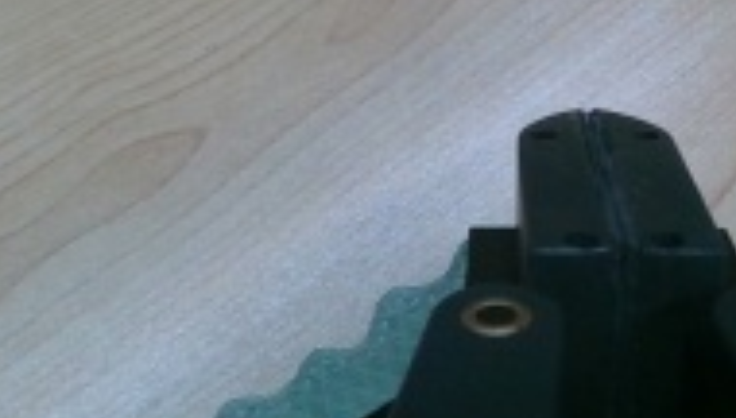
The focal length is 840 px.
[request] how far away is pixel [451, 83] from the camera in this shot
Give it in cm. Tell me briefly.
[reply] About 15.7 centimetres from the camera.
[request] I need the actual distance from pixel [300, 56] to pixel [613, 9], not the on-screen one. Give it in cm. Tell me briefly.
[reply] Around 6.2 centimetres, point to point.
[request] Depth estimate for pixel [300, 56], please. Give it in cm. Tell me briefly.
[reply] Looks like 16.1 centimetres.
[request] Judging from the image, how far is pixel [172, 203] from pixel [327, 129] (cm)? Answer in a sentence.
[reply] It comes to 2.9 centimetres.
